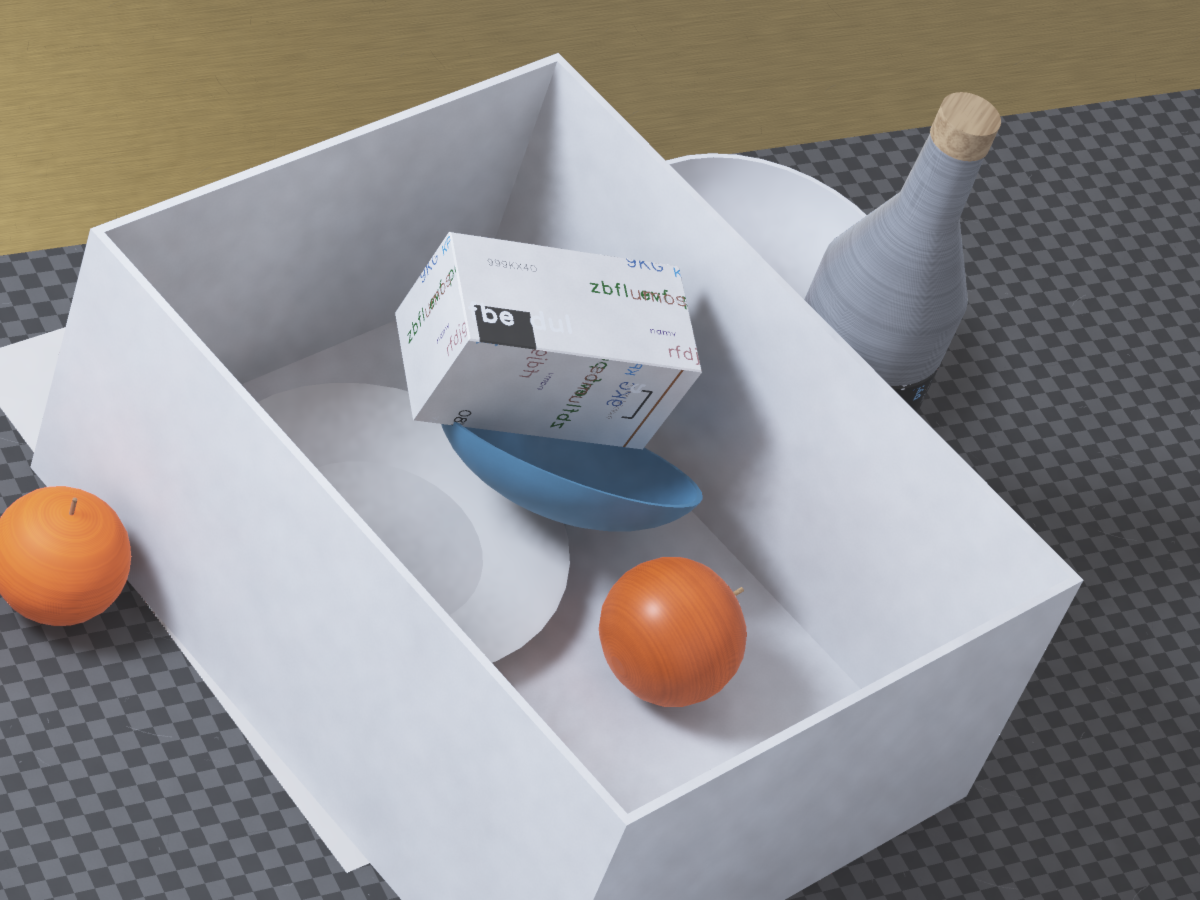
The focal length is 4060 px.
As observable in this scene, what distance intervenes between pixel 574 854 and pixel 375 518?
32.3 centimetres

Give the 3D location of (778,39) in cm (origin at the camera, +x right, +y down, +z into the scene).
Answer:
(16.7, -38.4, 380.0)

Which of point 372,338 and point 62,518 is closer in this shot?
point 62,518

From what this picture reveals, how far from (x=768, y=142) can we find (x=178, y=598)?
1.79 m

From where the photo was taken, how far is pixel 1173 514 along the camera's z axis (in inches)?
88.15

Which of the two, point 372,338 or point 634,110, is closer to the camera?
point 372,338

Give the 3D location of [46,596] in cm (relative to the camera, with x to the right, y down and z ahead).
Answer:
(-26.3, 7.0, 193.2)

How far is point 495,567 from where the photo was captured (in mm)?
2062

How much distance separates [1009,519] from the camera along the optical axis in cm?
195.4

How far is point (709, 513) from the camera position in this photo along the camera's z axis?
2.12m

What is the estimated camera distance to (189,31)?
3.58 metres

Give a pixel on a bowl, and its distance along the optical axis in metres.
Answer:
[585, 464], 2.111 metres

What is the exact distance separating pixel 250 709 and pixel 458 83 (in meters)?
1.74

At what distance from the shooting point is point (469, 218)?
2148 millimetres

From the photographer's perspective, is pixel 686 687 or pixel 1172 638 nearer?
pixel 686 687

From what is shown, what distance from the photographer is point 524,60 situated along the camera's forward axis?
368.1 centimetres

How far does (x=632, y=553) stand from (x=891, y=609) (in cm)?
14.6

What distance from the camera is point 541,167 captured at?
213.1cm
